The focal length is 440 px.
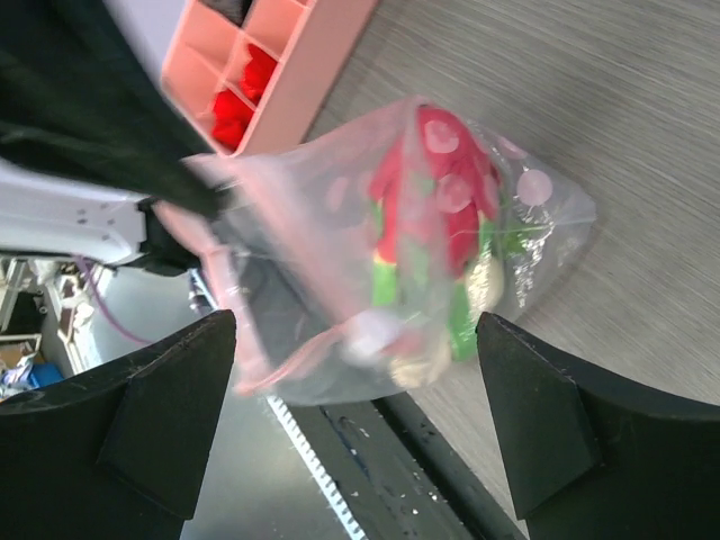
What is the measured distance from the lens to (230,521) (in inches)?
23.58

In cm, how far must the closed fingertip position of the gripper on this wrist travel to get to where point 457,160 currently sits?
15.5

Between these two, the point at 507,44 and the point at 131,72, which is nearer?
the point at 131,72

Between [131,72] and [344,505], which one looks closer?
[131,72]

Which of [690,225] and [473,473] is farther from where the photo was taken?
[473,473]

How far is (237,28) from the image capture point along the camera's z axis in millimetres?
528

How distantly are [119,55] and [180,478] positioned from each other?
12.0 centimetres

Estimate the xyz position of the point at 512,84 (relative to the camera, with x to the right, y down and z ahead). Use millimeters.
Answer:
(132, -162, 384)

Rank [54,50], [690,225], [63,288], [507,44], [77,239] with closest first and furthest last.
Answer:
[54,50]
[690,225]
[507,44]
[77,239]
[63,288]

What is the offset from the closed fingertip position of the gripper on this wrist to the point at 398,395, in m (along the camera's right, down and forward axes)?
(0.041, 0.110, 0.298)

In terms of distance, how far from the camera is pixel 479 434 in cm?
39.1

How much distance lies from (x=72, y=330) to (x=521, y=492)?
1.090m

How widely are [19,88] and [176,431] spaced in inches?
4.05

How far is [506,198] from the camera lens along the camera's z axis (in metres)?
0.311

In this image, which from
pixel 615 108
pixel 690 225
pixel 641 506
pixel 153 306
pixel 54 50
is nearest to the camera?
pixel 641 506

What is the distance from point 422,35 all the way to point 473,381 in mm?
345

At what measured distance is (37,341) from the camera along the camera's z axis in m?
2.981

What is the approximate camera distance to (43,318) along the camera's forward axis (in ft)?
10.058

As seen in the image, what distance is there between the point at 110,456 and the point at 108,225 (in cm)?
45.1

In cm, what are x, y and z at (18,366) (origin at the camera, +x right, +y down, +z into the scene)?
(-224.4, 63.2, 284.9)

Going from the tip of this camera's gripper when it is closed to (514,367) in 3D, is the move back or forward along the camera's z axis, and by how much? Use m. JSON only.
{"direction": "back", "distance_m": 0.036}

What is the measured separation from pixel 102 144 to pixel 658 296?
0.347 metres

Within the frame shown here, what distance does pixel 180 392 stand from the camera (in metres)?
0.106

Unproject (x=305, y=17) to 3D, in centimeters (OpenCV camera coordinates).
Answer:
(-5.5, -24.8, 43.0)

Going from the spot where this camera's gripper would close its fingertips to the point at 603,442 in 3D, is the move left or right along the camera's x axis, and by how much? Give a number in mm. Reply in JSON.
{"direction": "right", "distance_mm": 43}

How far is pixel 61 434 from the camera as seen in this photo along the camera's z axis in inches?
2.54

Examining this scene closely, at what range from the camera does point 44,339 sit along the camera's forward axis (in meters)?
3.022
